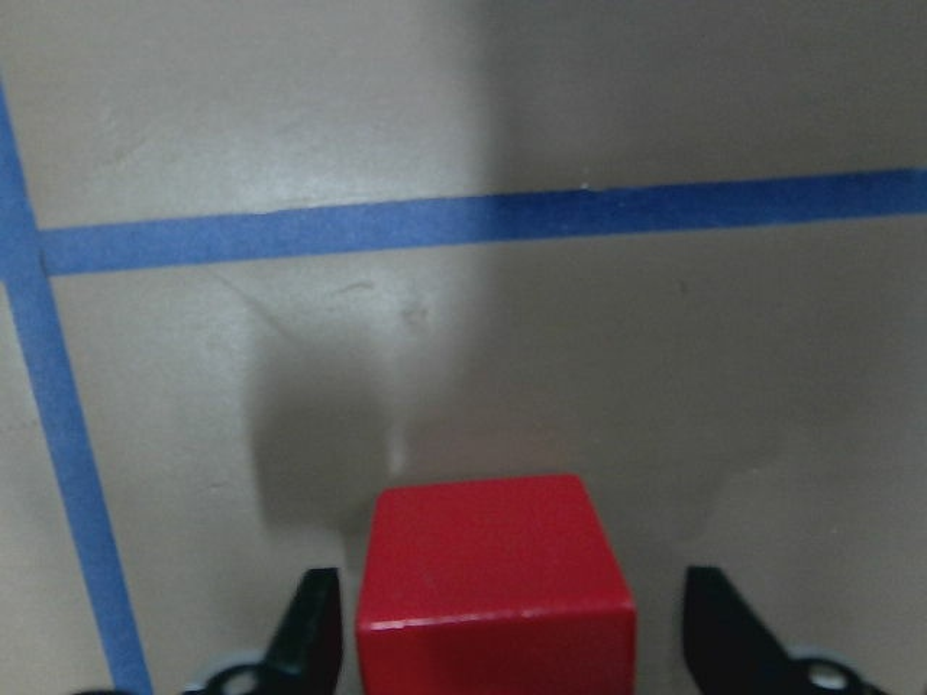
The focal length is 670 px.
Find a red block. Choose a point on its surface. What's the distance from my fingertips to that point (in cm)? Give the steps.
Where the fingertips would meet: at (519, 591), depth ≈ 16.0 cm
Red block: at (494, 594), depth ≈ 13.0 cm
Forward = object depth - fingertip depth = 13.0 - 16.0 = -3.0 cm
Right of the fingertips ≈ -0.7 cm
Down from the fingertips ≈ -1.0 cm
Distance = √(forward² + right² + down²) = √((-3.0)² + (-0.7)² + (-1.0)²) = 3.2 cm
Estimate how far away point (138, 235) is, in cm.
15.4
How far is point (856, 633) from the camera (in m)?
0.188
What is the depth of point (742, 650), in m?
0.117
